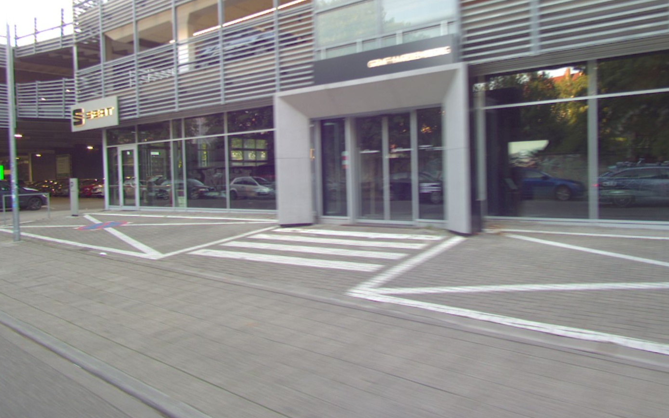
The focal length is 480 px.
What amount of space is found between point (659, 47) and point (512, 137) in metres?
2.87

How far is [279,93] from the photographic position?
40.8 ft

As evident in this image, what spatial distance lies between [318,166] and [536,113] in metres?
4.90

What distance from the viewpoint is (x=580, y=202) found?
9.51m

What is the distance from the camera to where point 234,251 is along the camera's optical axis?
895 centimetres

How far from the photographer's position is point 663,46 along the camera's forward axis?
28.2ft

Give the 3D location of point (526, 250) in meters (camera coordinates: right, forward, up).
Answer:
(2.91, 7.49, -0.61)

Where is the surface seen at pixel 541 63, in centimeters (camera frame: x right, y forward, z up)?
(413, 963, 282)

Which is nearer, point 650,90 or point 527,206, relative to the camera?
point 650,90

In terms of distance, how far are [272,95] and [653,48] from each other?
8.32 m

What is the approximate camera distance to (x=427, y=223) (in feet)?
33.1

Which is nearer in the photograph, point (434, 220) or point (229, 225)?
point (434, 220)

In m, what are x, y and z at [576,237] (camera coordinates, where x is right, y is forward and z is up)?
(4.01, 8.21, -0.46)

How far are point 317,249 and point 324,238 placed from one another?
1070 millimetres

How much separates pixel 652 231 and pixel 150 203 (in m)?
17.4

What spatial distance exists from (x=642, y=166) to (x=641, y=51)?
2244mm

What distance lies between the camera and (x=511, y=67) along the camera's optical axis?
32.8ft

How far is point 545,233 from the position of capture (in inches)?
345

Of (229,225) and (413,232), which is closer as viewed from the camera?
(413,232)

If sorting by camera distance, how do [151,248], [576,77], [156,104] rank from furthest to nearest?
1. [156,104]
2. [151,248]
3. [576,77]

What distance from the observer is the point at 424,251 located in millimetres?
7849

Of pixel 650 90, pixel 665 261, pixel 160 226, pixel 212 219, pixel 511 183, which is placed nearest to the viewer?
pixel 665 261

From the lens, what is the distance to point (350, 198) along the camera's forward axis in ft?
36.3
